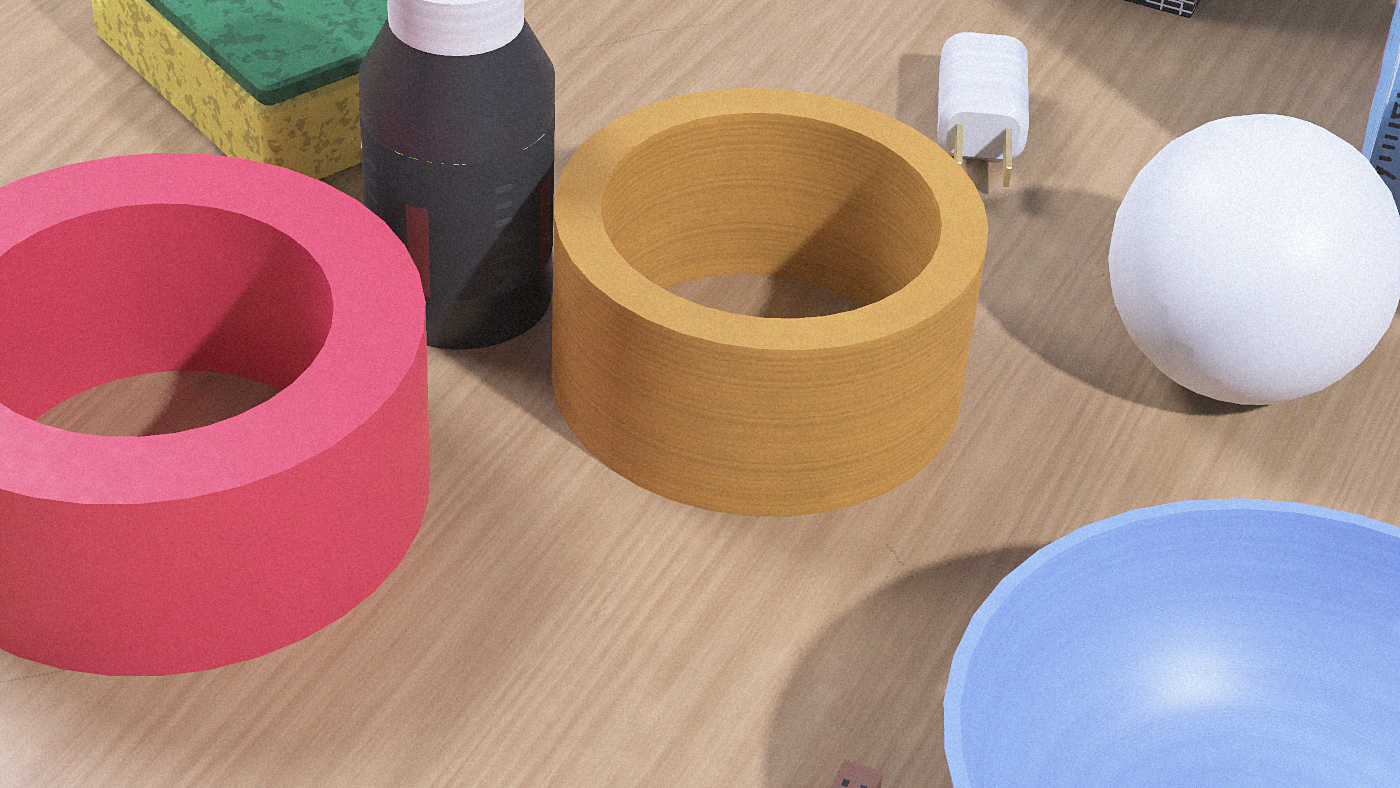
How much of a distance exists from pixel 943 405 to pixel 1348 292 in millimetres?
91

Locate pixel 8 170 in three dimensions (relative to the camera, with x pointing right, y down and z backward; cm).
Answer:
(-17.5, -5.7, -61.3)

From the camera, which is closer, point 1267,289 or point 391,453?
point 391,453

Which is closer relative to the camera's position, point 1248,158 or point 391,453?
point 391,453

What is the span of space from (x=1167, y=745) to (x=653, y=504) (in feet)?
0.41

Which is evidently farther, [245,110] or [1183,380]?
[245,110]

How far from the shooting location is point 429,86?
1.726 feet

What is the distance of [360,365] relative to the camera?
490 mm

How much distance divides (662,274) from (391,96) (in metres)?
0.09

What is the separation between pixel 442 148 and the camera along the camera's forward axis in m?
0.53

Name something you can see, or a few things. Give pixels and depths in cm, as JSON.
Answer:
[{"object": "ball", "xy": [1256, 259], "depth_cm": 52.4}, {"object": "charger", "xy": [983, 98], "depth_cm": 62.7}]

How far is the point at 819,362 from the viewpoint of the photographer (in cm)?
50.4

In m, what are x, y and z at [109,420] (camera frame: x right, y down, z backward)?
(-0.133, 0.006, -0.544)

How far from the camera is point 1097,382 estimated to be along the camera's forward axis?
572 millimetres

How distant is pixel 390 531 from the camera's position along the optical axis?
0.51 m

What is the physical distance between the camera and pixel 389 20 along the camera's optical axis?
530mm

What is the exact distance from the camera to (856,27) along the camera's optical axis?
0.69 metres

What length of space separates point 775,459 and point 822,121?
90mm
